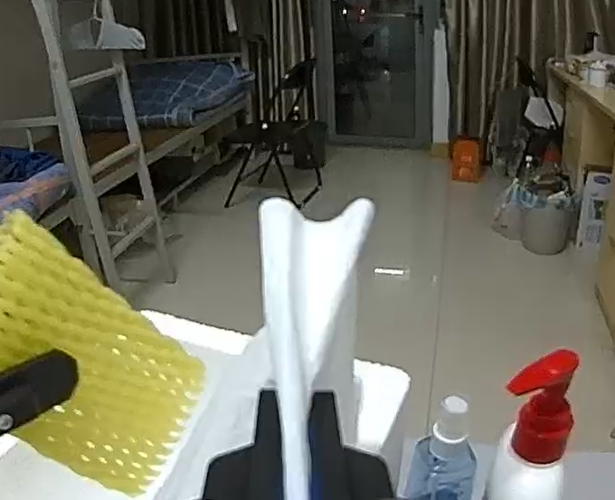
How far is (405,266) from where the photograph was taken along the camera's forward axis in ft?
7.529

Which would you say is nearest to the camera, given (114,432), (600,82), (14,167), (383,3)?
(114,432)

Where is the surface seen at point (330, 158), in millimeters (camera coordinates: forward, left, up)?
(3697, -156, 613)

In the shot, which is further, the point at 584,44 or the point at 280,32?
the point at 280,32

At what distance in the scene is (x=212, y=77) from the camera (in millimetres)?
3299

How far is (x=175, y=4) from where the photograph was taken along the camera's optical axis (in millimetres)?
3592

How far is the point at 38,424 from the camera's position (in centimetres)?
17.0

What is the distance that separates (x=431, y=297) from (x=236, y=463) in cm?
202.8

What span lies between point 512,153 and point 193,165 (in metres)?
1.881

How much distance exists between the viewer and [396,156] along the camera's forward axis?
146.80 inches

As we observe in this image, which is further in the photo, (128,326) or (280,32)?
(280,32)

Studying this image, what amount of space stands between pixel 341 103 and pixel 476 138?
1.022 meters

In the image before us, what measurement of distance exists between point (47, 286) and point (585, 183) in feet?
8.035

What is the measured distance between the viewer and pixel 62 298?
0.600 feet

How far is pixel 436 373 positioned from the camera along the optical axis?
1.660 meters

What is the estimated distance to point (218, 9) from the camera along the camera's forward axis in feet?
11.499

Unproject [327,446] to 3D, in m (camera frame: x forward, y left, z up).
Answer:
(0.092, -0.004, -0.034)

